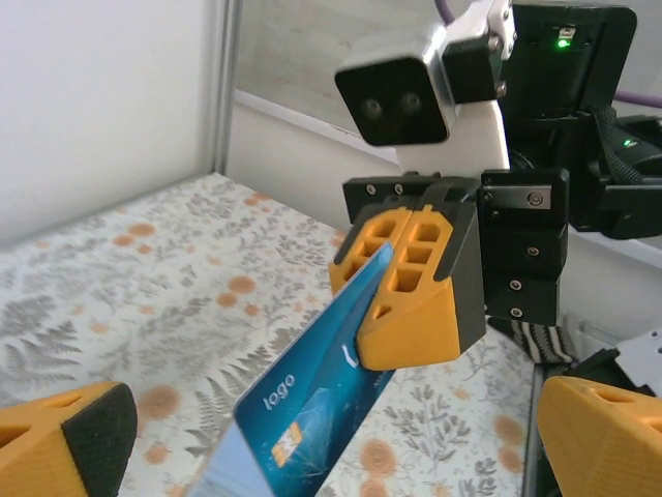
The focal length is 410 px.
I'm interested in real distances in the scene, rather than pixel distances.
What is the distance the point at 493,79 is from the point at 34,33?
0.629m

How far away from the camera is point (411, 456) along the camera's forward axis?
43.7 cm

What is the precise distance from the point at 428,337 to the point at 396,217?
0.053 meters

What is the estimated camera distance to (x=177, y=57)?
0.754 m

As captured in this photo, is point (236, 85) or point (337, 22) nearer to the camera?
point (337, 22)

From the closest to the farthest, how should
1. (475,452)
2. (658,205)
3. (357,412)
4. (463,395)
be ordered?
(357,412)
(658,205)
(475,452)
(463,395)

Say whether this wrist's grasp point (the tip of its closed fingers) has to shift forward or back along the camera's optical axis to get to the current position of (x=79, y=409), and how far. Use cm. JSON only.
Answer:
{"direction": "back", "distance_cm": 1.7}

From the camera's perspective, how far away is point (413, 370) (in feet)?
1.776

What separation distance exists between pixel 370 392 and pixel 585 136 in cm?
19.4

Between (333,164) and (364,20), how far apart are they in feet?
0.913

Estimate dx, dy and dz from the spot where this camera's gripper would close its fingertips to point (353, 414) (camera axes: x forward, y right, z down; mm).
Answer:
(48, 7, 23)

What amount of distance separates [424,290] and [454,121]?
79 millimetres

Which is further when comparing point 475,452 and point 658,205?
point 475,452

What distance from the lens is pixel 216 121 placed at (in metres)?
0.886

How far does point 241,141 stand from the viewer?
95.1 centimetres

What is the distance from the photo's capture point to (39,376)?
0.419m

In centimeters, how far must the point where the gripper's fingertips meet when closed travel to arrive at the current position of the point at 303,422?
3.3

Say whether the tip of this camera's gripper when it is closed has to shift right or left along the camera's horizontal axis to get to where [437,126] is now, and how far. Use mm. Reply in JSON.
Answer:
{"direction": "right", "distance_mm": 43}

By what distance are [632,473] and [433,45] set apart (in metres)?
0.137

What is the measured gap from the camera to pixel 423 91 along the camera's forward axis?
0.153 m

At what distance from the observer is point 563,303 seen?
0.754 meters

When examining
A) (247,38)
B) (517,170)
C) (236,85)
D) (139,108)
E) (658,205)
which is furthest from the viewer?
(236,85)

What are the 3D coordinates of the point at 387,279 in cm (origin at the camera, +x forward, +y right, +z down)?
(15.0, 2.2, 1.1)

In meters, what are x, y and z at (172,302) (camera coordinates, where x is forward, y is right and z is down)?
(0.547, -0.208, 0.073)

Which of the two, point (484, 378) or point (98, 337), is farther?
point (484, 378)

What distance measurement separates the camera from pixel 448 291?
139 mm

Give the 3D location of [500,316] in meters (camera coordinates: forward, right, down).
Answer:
(0.193, 0.082, 0.032)
